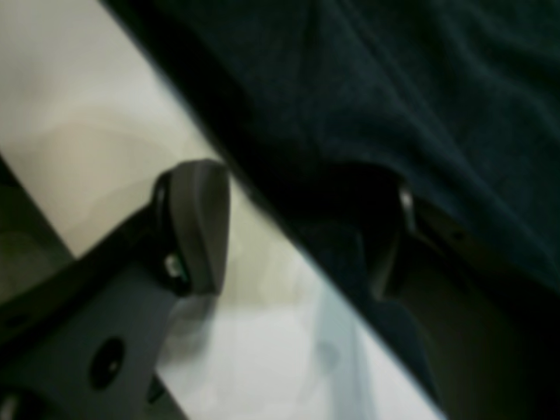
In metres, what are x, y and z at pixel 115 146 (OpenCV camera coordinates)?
(-0.073, -0.028, 0.145)

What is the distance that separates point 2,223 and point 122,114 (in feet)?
3.60

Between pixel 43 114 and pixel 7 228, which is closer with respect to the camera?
pixel 43 114

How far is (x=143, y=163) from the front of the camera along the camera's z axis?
0.475 ft

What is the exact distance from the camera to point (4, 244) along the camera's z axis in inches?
37.48

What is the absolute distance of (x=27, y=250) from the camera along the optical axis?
94.7 cm

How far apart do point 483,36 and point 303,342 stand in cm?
15.4

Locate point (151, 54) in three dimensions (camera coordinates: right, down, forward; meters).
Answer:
(-0.058, -0.070, 0.146)

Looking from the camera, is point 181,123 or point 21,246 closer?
point 181,123

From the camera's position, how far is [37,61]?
145 millimetres

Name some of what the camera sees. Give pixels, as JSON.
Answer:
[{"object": "t-shirt", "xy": [473, 104]}]

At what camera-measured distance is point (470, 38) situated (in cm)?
13.7

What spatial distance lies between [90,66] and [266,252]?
114 millimetres

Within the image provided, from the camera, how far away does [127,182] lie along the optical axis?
145 millimetres

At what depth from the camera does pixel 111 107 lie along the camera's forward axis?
0.15 m

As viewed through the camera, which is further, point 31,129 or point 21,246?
point 21,246

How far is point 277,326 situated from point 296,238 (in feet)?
0.12

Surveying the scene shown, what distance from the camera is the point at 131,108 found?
14.6 centimetres
